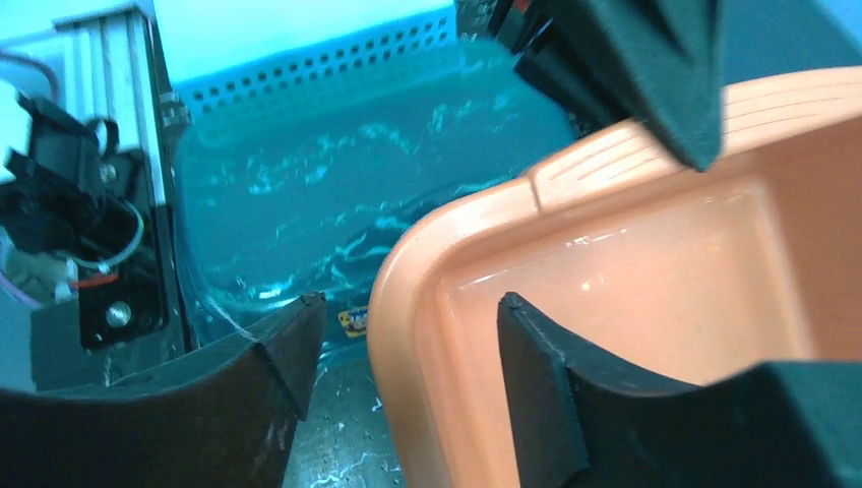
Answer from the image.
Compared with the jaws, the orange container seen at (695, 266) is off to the right.
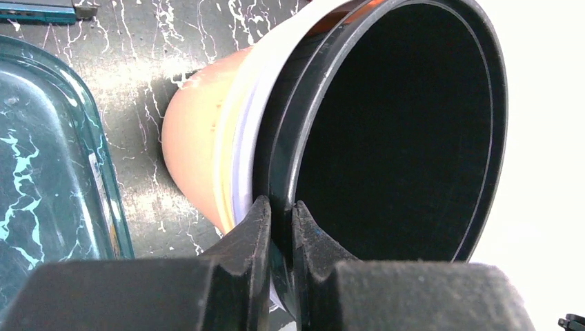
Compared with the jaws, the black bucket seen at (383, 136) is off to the right.
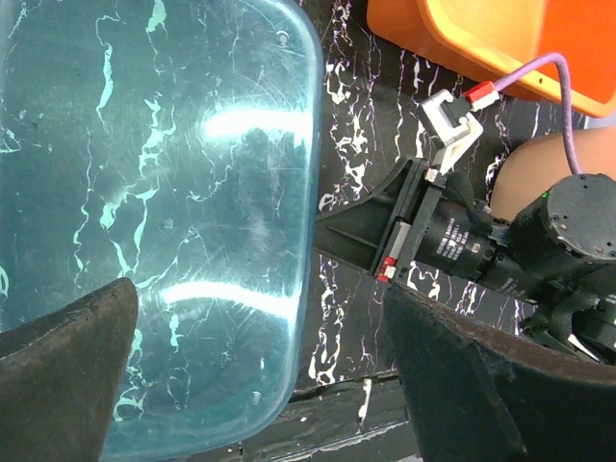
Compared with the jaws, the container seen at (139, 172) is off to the left.
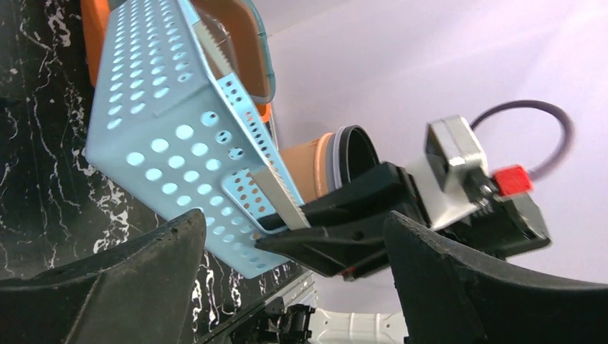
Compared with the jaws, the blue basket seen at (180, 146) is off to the left.
